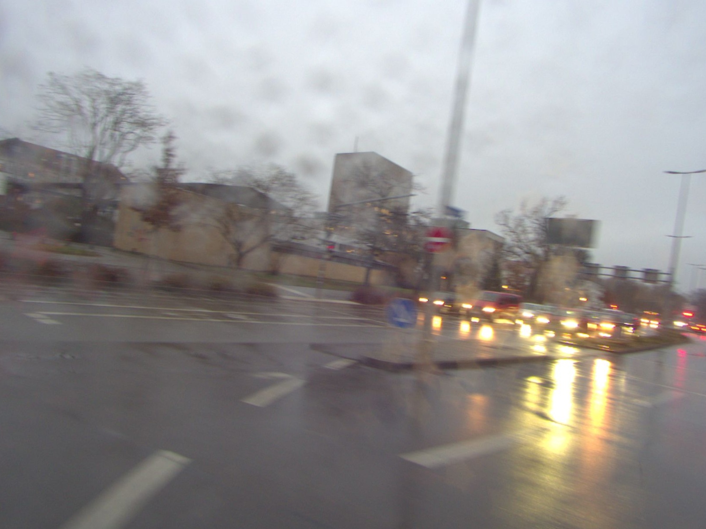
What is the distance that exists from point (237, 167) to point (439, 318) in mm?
24258

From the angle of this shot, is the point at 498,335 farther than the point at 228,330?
Yes

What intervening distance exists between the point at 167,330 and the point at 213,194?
23360 mm

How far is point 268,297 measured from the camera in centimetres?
2174

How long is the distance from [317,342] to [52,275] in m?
12.2

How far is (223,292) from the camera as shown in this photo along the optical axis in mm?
20043

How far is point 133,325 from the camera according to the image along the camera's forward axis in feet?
28.9

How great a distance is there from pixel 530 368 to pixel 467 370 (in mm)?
2476

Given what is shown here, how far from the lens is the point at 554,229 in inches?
618

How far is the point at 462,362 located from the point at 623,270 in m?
57.8

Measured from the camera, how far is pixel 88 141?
45654mm

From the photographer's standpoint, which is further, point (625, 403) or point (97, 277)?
point (97, 277)

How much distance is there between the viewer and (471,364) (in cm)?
937

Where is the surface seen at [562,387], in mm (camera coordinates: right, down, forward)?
(4093, 2310, 8433)

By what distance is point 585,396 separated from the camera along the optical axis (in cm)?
784

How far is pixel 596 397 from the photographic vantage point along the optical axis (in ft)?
25.6

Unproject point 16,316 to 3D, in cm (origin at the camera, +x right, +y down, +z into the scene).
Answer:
(-619, 92, 798)

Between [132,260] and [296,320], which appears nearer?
[296,320]

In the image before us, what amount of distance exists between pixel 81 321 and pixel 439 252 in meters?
7.34

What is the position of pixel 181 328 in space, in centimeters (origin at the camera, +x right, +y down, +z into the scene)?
(-373, 133, 942)

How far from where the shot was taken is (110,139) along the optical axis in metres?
43.9

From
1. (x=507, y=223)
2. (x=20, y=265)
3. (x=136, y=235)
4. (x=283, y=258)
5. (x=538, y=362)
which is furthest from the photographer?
(x=507, y=223)

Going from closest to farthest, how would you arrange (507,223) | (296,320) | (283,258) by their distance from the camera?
(296,320) → (283,258) → (507,223)
